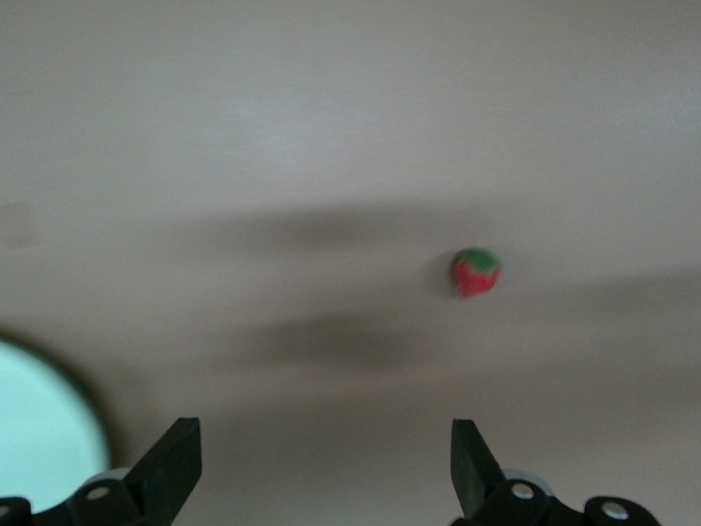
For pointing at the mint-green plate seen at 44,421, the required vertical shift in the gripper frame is down.
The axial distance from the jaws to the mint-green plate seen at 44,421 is 13 cm.
